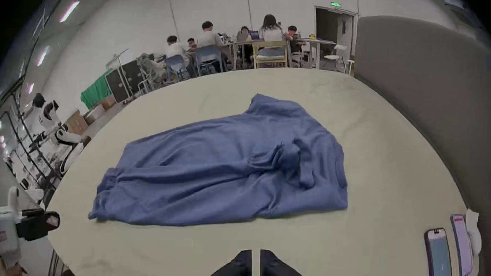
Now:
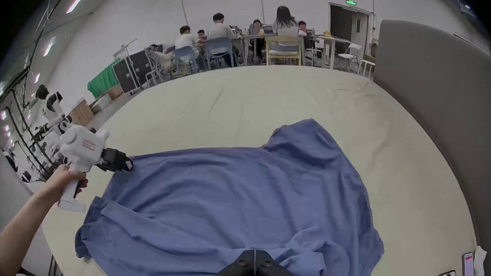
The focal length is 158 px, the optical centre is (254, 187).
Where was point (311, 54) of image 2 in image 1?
[298, 58]
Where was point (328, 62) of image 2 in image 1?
[314, 65]
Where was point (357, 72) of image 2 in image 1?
[342, 71]
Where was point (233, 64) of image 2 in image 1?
[222, 70]
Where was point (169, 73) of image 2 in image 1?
[161, 82]
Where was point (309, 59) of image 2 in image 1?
[296, 63]
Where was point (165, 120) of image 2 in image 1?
[161, 119]
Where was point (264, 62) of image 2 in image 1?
[252, 67]
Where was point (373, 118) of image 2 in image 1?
[349, 105]
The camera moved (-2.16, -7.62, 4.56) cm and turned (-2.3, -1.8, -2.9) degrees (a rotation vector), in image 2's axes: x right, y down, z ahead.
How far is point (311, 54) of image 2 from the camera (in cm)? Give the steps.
Same point in image 1: (298, 58)
Lens distortion: too large to triangulate
Estimated depth ≈ 274.2 cm
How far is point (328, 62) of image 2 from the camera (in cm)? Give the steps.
Same point in image 1: (314, 65)
Lens distortion: too large to triangulate
Estimated depth ≈ 280.7 cm
